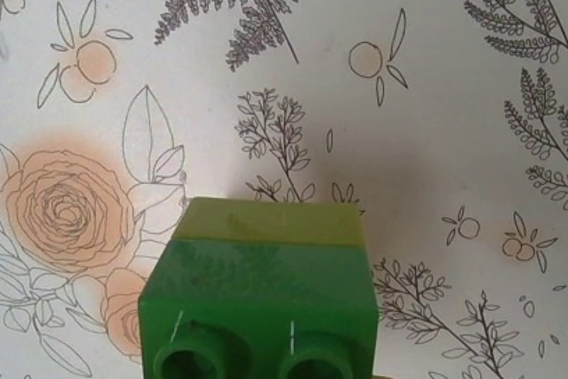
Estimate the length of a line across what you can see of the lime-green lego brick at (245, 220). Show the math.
True span ≈ 3.2 cm
Edge pixels: (182, 217), (361, 226)
Span in the image = √((361 - 182)² + (226 - 217)²) = 179 px
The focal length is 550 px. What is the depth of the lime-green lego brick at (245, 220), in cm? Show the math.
Depth = focal length · true span / span in the image = 550 · 3.2 / 179 = 9.8 cm
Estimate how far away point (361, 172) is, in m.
0.140
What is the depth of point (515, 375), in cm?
15.8
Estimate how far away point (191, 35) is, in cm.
13.2
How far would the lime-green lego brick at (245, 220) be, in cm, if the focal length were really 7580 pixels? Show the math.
Depth = focal length · true span / span in the image = 7580 · 3.2 / 179 = 135.5 cm
